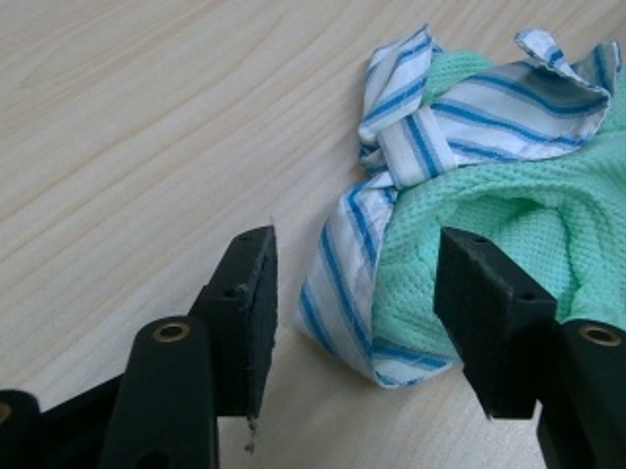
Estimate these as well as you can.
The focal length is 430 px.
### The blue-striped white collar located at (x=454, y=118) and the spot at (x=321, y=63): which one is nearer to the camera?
blue-striped white collar located at (x=454, y=118)

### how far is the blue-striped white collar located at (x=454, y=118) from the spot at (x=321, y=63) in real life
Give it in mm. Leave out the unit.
71

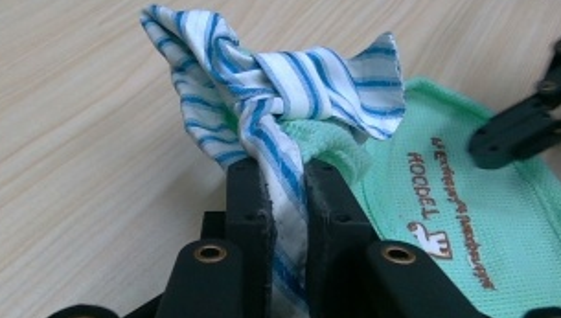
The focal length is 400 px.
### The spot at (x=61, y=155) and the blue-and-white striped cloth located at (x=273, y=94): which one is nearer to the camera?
blue-and-white striped cloth located at (x=273, y=94)

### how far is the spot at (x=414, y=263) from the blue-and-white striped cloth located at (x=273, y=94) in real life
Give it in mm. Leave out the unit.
62

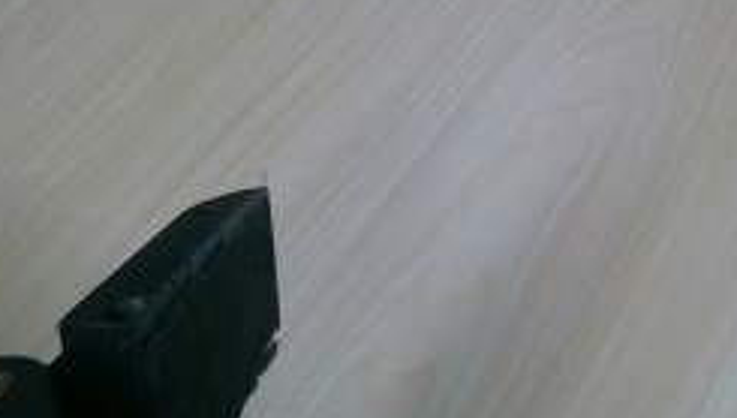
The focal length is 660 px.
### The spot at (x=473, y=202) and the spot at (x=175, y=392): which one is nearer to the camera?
spot at (x=175, y=392)

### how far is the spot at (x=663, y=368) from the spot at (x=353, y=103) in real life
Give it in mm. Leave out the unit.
168

